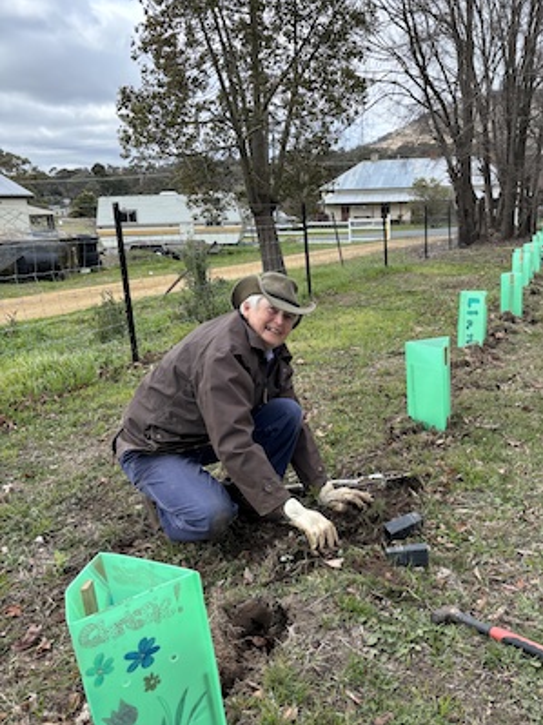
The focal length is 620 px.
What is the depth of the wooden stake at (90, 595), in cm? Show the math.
Opposite edges: (85, 581), (92, 615)
Physical size: about 8.0 cm
Size in pixels = sqrt((92 - 85)^2 + (615 - 581)^2) = 35 px
Depth = focal length * physical size / size in pixels = 620 * 8.0 / 35 = 141.7 cm
